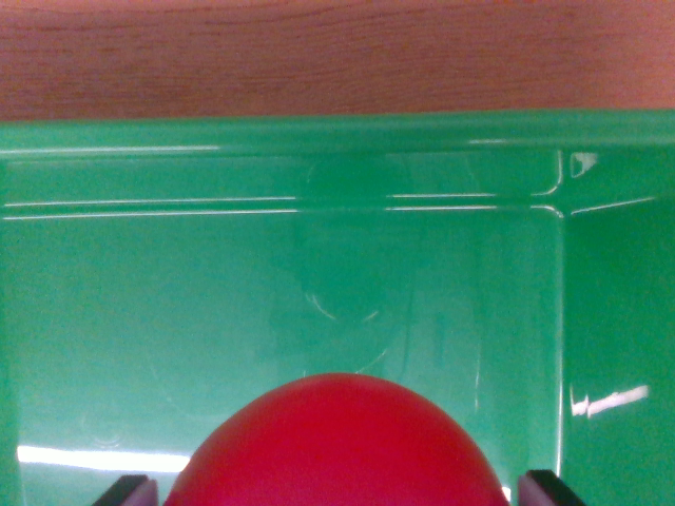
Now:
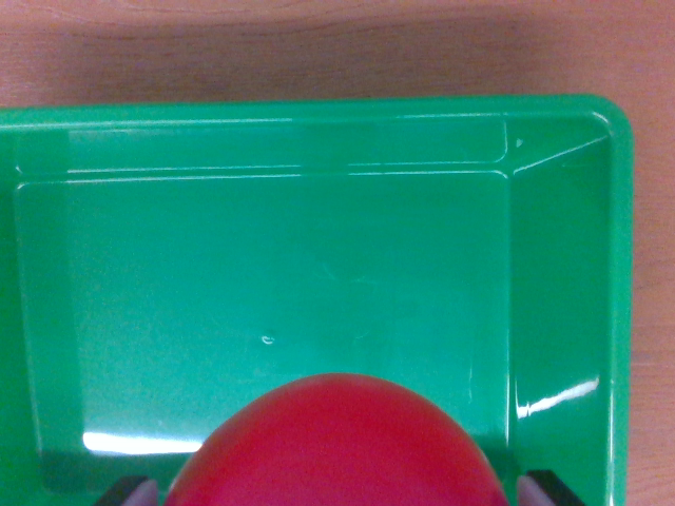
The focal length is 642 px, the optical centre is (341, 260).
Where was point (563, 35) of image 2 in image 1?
[637, 25]
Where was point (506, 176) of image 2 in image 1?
[560, 214]
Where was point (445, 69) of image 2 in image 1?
[478, 69]
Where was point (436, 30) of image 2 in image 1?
[466, 17]
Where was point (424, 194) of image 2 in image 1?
[449, 236]
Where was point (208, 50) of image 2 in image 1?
[161, 43]
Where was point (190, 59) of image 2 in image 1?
[137, 56]
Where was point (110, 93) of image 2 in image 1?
[31, 101]
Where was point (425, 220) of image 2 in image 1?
[450, 271]
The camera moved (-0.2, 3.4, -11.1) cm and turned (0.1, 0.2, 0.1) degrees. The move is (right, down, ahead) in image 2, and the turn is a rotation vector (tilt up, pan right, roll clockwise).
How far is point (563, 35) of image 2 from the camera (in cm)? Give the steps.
Same point in image 1: (637, 25)
Lens distortion: small
Corrected for the turn = (637, 25) rotated by (-0.1, -0.2, -0.1) degrees = (634, 26)
Shift in x = 634 − 563 = 71 px
Pixels from centre = 634 − 341 = 293 px
Depth = (focal length × move right − pixels from centre × move ahead) ÷ shift = (642 × (-0.2) − 293 × (-11.1)) ÷ 71 = (-128.4 − (-3252.3)) ÷ 71 = 3123.9 ÷ 71 = 44.0 cm
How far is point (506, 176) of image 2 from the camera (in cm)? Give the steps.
Same point in image 1: (560, 214)
Lens distortion: small
Corrected for the turn = (560, 214) rotated by (-0.1, -0.2, -0.1) degrees = (557, 215)
Shift in x = 557 − 506 = 51 px
Pixels from centre = 557 − 341 = 216 px
Depth = (focal length × move right − pixels from centre × move ahead) ÷ shift = (642 × (-0.2) − 216 × (-11.1)) ÷ 51 = (-128.4 − (-2397.6)) ÷ 51 = 2269.2 ÷ 51 = 44.5 cm
